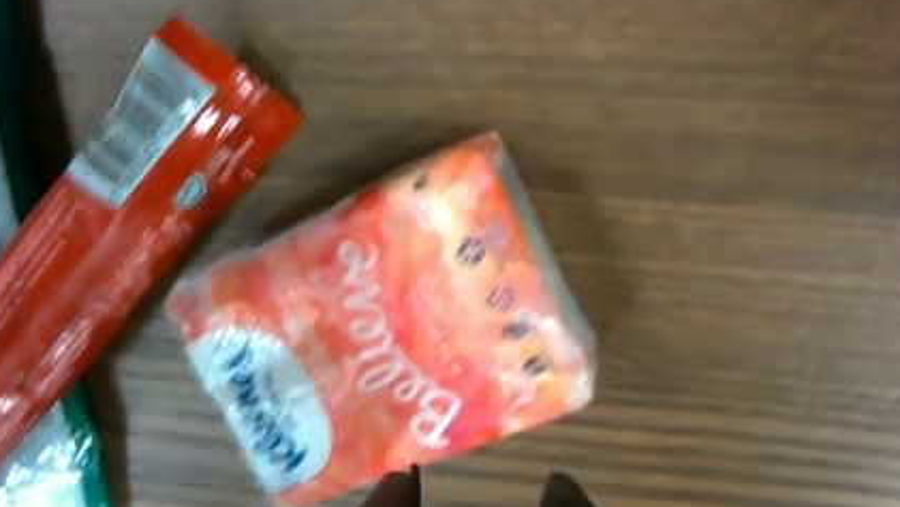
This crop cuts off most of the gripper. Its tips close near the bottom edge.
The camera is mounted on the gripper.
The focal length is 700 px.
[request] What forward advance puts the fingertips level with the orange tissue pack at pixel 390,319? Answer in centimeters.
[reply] The orange tissue pack at pixel 390,319: 3.7 centimeters.
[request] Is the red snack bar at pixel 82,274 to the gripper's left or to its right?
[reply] Left!
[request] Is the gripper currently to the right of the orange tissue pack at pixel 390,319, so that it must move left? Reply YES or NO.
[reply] YES
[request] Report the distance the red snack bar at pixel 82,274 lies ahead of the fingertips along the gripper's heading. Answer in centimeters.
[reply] 6.1 centimeters more.
